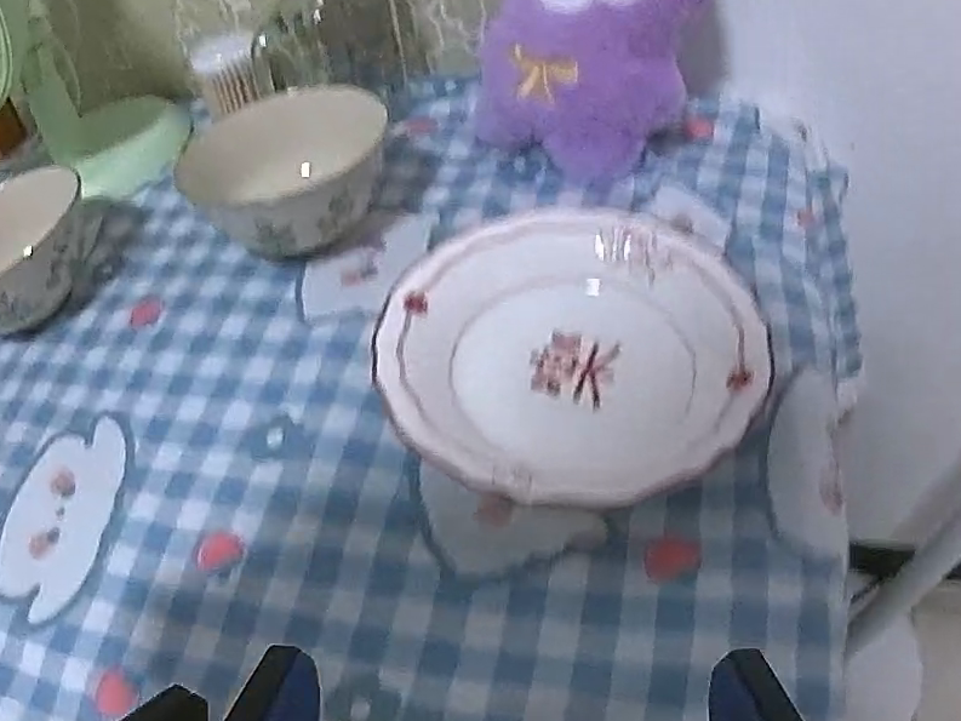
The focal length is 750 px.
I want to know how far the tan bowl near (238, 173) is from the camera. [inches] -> 16.0 in
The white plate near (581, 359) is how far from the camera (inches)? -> 13.9 in
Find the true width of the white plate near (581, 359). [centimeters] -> 17.6 cm
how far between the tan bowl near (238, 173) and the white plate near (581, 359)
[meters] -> 0.243 m
